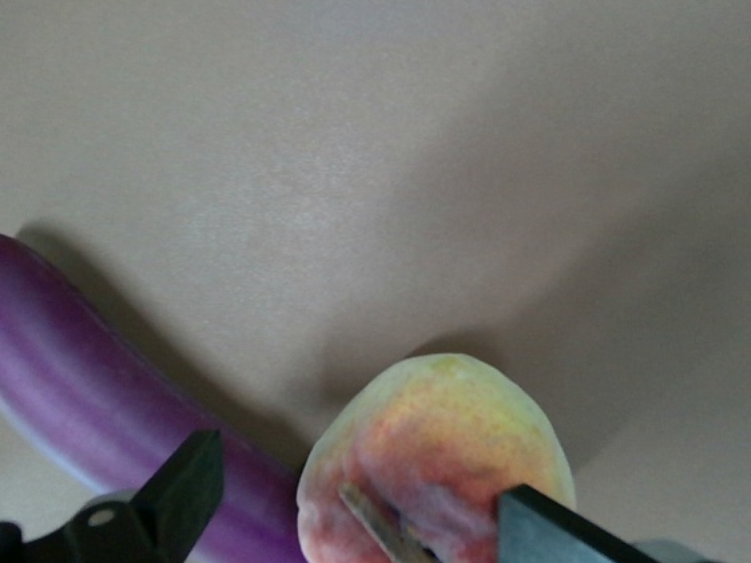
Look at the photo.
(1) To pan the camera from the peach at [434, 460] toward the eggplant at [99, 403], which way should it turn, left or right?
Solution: left
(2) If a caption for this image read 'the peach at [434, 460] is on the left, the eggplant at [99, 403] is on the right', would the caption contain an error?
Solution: yes
